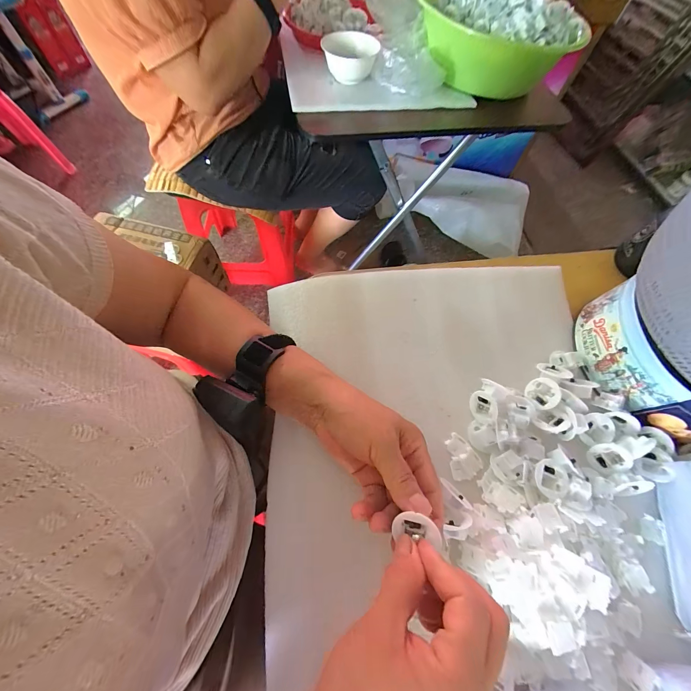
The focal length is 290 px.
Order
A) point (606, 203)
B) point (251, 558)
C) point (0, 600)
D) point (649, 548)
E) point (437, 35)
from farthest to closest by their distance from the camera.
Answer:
point (606, 203) → point (437, 35) → point (251, 558) → point (649, 548) → point (0, 600)

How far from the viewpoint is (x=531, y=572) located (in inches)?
8.92

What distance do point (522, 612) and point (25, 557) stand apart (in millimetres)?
311

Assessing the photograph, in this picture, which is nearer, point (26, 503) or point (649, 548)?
point (26, 503)

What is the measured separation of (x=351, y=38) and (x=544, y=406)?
0.810 meters

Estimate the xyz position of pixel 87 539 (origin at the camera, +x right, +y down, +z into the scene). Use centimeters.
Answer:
(-13.7, 10.4, 15.6)

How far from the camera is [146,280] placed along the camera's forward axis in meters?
0.284

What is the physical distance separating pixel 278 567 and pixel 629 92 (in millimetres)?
2308

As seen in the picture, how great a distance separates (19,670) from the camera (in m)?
0.129

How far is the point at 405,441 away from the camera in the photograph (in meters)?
0.234

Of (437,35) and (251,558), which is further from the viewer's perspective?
(437,35)

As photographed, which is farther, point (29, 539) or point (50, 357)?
point (50, 357)

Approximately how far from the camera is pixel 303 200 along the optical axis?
82.0cm

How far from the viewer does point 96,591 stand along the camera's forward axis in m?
0.155

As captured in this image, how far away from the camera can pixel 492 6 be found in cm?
59.2

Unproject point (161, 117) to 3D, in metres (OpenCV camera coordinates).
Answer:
(-0.384, -0.475, 0.611)

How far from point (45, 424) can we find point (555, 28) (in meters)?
0.922

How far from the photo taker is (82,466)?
158 millimetres

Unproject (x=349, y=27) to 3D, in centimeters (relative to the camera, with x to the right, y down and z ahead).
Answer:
(0.9, -69.1, 63.7)

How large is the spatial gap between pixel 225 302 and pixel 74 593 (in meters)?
0.237

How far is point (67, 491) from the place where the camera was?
0.500 feet

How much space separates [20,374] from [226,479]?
228 millimetres

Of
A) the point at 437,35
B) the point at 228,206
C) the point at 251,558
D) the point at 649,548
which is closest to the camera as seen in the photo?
the point at 649,548
